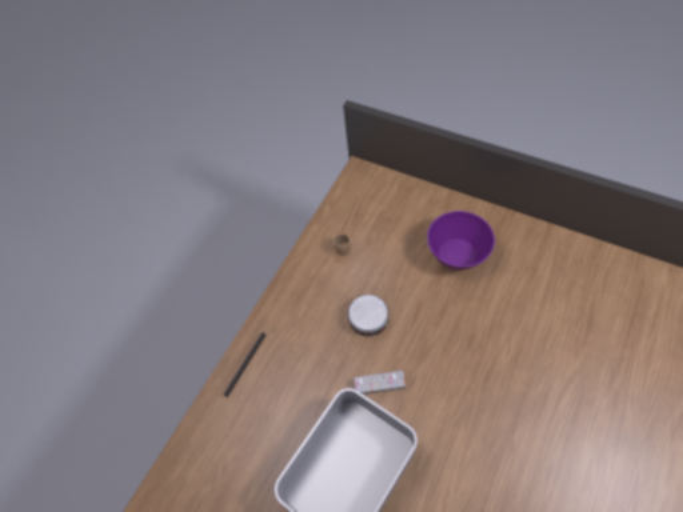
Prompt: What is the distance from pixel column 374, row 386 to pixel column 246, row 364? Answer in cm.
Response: 27

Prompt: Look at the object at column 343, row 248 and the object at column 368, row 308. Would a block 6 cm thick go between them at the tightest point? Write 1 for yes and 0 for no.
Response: 1

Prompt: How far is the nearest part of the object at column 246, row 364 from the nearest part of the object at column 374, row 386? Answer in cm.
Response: 21

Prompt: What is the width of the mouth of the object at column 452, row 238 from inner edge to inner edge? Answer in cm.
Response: 14

